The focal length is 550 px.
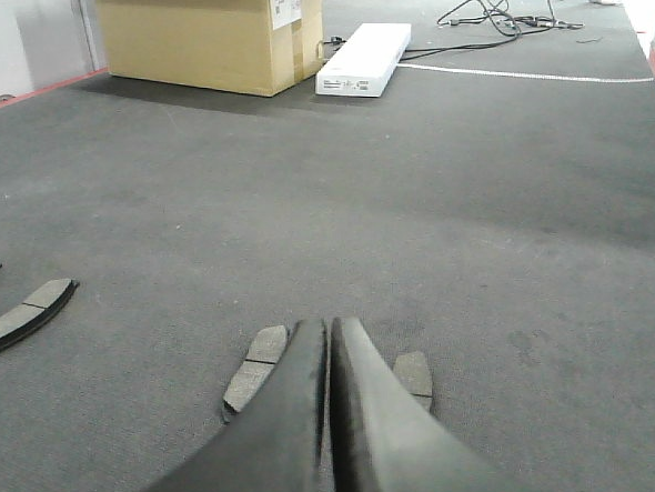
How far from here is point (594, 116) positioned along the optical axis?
3.281ft

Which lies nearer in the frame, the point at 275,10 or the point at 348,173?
the point at 348,173

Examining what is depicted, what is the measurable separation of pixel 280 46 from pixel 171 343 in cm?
79.8

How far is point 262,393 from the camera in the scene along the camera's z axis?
3.68 inches

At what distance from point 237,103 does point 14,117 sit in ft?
1.412

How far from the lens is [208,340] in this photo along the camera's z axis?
506 millimetres

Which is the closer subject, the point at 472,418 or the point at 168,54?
the point at 472,418

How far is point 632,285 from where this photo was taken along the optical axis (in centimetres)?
56.1

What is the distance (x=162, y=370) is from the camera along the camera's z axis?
47.7 cm

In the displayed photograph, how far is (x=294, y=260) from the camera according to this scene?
2.021 feet

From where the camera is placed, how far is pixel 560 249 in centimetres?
62.4

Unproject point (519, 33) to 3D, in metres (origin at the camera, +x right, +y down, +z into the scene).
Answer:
(0.572, -0.634, 1.624)

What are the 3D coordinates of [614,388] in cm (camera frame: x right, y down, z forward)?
(22.8, 11.3, 44.6)

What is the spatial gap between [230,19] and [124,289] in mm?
714

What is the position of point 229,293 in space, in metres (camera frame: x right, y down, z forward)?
(-0.100, 0.049, 0.565)

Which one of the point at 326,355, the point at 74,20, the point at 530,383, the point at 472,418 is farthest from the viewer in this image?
the point at 74,20

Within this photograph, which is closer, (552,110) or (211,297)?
(211,297)

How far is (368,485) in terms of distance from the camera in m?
0.069

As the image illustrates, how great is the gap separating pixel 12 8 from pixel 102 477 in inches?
46.66

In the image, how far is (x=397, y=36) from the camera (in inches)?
55.69

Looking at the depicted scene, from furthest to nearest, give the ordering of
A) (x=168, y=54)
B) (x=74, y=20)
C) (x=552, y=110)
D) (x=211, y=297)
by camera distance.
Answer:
(x=74, y=20) → (x=168, y=54) → (x=552, y=110) → (x=211, y=297)

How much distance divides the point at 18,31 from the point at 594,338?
4.288 feet

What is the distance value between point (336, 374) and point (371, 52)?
126.2cm
